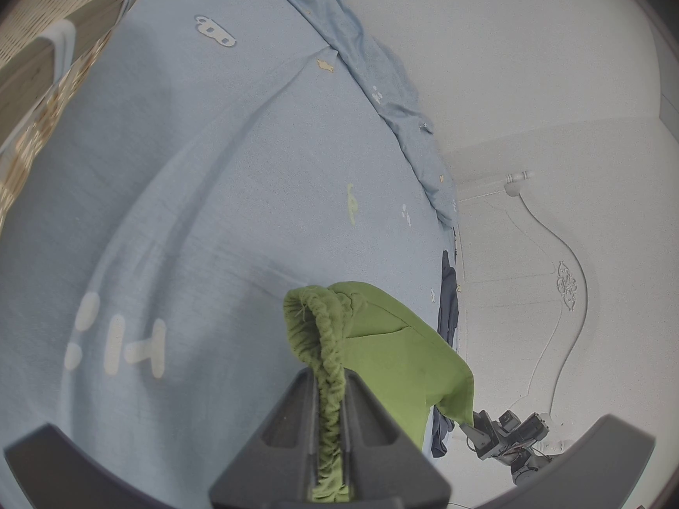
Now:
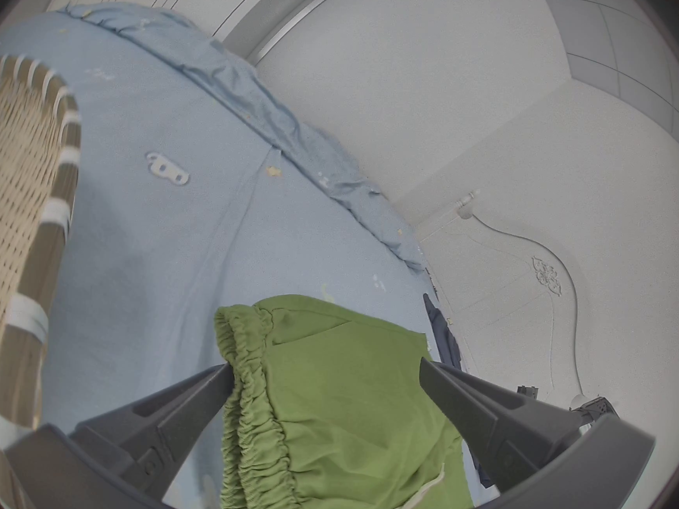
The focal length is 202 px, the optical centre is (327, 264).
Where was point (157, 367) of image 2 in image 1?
[151, 187]
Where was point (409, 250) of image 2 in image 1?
[444, 200]
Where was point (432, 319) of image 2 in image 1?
[444, 276]
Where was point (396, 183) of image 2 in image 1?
[452, 135]
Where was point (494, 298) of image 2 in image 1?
[509, 283]
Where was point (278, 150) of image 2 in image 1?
[334, 51]
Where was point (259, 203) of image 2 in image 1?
[303, 85]
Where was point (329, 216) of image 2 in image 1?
[373, 129]
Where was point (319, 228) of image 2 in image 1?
[360, 135]
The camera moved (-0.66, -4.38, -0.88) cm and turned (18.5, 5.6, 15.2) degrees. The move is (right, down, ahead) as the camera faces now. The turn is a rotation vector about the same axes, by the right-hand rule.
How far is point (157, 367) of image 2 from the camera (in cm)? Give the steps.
In image 1: (151, 187)
Lens distortion: too large to triangulate
Estimated depth: about 8.1 cm
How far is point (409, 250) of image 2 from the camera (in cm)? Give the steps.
In image 1: (444, 200)
Lens distortion: too large to triangulate
Estimated depth: about 75.5 cm
